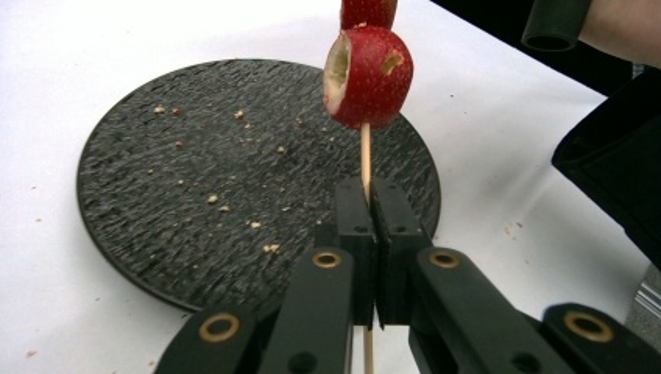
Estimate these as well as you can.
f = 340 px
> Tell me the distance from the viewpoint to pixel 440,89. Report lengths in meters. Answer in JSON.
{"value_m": 0.339}
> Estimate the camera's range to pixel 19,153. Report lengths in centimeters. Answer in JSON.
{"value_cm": 19.9}
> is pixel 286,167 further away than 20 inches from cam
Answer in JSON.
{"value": false}
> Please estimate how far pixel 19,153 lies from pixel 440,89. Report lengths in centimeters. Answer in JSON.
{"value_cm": 33.6}
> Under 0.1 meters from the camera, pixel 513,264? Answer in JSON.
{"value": false}
